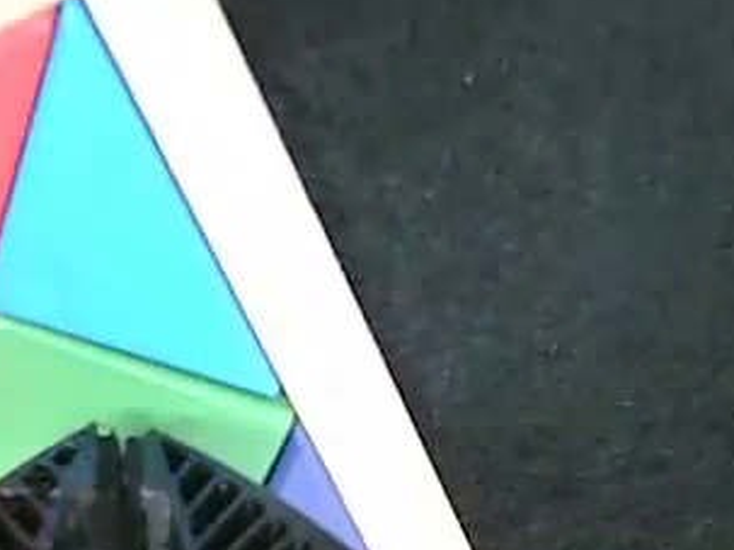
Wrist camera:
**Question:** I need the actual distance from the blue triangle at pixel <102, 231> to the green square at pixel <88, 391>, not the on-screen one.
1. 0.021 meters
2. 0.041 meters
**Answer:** 1

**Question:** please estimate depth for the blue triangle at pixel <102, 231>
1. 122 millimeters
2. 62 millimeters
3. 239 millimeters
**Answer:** 1

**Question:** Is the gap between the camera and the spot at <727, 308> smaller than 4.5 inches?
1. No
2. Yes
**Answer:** 1

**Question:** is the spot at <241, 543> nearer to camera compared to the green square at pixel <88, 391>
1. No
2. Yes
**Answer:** 2

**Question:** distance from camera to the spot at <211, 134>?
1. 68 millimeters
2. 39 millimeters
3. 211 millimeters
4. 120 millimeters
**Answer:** 4

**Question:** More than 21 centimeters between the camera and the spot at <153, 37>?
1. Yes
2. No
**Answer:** 2

